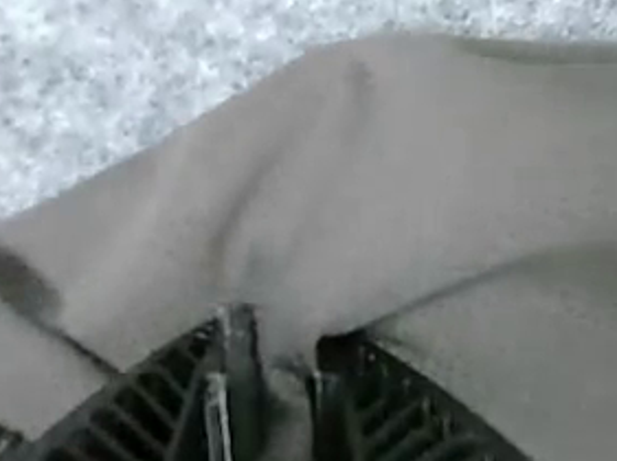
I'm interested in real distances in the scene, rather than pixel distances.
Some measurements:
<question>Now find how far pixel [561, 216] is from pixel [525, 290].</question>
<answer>0.011 m.</answer>
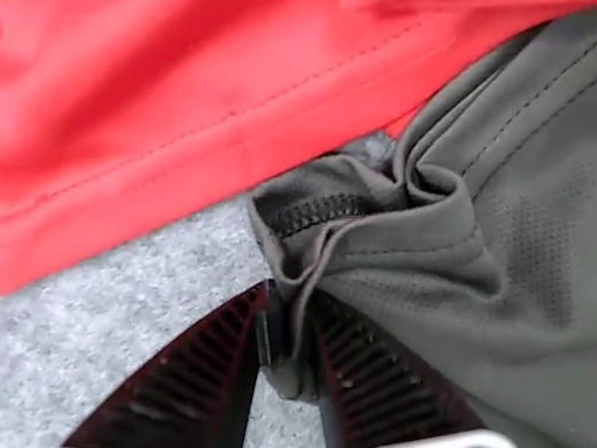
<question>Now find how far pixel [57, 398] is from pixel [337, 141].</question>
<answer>0.105 m.</answer>
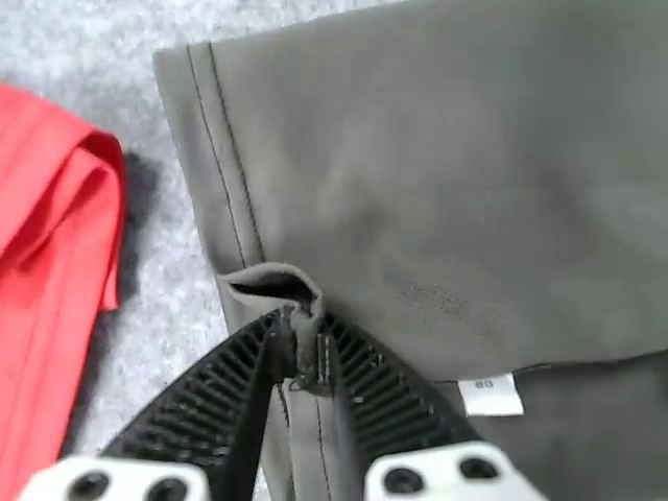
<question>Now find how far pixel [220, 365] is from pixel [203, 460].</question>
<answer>0.025 m.</answer>
